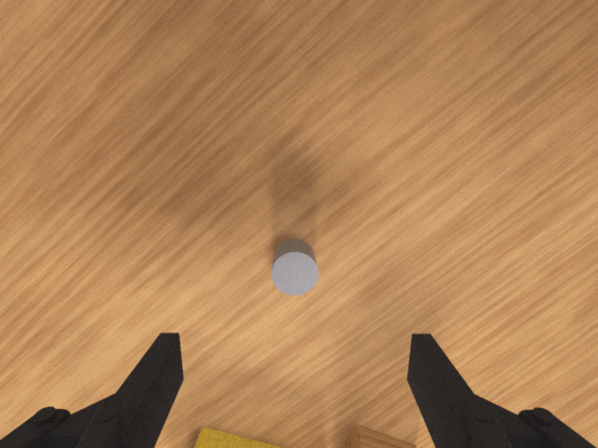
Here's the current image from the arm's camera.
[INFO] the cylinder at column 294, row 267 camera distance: 24.0 centimeters.
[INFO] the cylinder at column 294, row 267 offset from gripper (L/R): Left by 0.1 centimeters.
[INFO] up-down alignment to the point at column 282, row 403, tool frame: Down by 14.5 centimeters.
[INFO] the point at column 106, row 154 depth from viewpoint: 24.3 centimeters.
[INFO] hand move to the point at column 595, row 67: Right by 19.7 centimeters, then up by 11.4 centimeters, then forward by 14.5 centimeters.
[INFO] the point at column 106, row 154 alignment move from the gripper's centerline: Left by 12.6 centimeters, then up by 5.9 centimeters.
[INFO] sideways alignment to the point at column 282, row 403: Left by 1.2 centimeters.
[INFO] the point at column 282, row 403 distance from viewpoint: 30.1 centimeters.
